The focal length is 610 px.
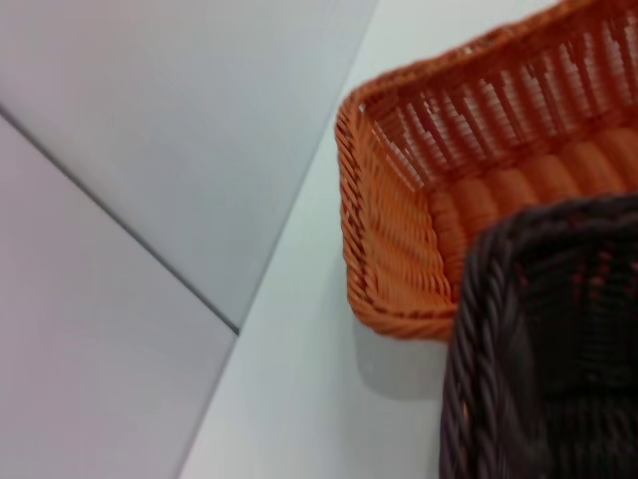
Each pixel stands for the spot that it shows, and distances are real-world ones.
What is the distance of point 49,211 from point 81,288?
0.052 meters

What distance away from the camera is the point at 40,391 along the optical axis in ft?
1.139

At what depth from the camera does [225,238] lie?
488 millimetres

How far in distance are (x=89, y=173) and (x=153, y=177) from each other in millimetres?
53

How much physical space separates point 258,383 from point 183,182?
0.506 ft

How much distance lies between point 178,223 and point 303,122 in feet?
0.599

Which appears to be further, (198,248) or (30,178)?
(198,248)

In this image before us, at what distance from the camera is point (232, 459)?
391 mm

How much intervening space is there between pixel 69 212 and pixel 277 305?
0.530 feet

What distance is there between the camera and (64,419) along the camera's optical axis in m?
0.364

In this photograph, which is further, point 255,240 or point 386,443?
point 255,240

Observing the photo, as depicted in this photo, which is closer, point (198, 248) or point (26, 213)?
point (26, 213)

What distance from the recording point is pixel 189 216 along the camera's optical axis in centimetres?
45.2

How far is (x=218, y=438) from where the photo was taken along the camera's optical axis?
0.407 metres

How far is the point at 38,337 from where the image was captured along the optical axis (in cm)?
34.4

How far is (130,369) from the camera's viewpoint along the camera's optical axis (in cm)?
40.9

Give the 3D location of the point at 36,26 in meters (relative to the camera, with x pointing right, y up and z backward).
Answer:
(-0.152, 0.119, -0.339)

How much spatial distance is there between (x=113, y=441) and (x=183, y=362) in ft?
0.243

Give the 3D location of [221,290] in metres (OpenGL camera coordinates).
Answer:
(-0.072, -0.039, -0.482)

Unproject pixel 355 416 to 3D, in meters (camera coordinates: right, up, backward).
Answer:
(0.026, -0.105, -0.366)

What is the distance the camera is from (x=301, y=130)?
1.852 feet
